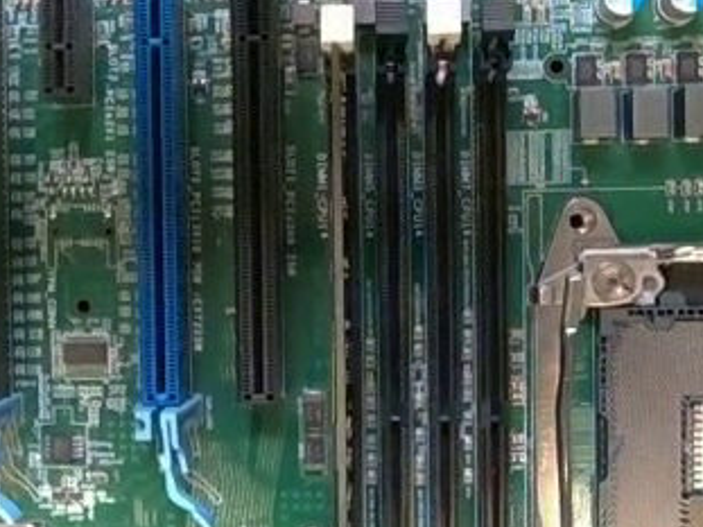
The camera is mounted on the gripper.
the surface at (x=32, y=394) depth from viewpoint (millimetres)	194
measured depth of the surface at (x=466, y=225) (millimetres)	190
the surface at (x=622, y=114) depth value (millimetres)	186
